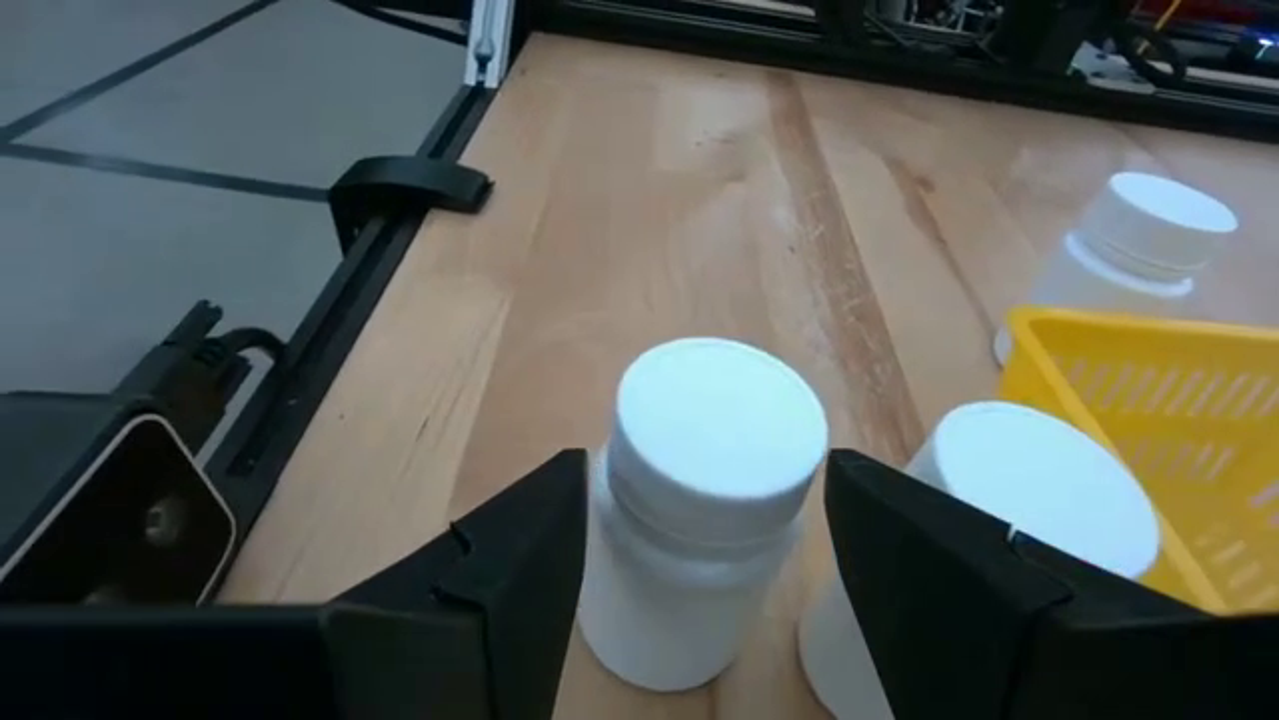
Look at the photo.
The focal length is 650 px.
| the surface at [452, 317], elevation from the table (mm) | 0 |
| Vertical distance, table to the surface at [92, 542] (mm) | 43 |
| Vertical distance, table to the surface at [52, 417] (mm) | 53 |
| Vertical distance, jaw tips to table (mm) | 62 |
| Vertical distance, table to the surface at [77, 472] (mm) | 53 |
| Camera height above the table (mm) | 148 |
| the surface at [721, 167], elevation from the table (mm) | 0 |
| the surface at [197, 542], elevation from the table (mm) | 21 |
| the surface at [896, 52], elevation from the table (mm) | 20 |
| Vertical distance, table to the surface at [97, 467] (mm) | 51 |
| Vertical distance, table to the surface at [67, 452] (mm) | 53 |
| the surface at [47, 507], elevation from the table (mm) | 53 |
